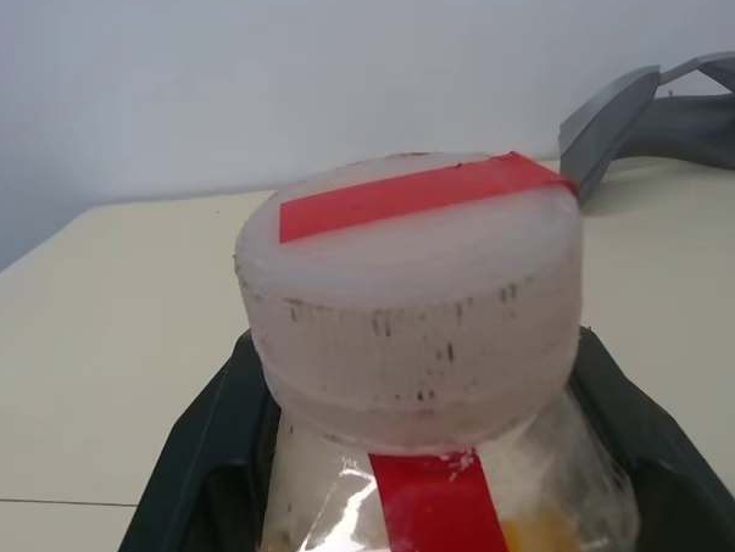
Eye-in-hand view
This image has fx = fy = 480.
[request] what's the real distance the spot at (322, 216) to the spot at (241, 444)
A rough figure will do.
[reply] 0.03 meters.
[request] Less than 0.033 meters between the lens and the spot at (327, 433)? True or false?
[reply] False.
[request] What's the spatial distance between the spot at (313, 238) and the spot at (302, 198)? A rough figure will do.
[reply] 0.01 meters.
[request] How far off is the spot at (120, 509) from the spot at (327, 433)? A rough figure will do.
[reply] 0.22 meters.
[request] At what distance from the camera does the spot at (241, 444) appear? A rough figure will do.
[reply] 0.06 meters.
